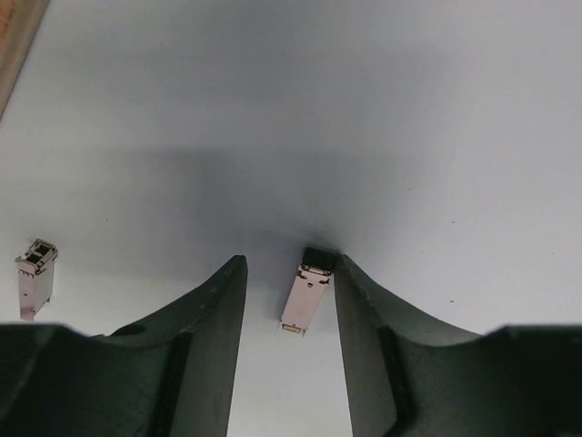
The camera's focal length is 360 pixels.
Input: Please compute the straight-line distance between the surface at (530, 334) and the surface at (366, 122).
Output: 8.8 cm.
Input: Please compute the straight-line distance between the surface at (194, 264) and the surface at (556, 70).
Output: 14.9 cm.
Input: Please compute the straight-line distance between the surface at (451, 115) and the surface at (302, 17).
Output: 5.2 cm.
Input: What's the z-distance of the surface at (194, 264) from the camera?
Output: 16.4 cm.
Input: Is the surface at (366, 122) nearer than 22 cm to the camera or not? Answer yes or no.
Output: Yes.
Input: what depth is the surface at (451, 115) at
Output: 10.7 cm.
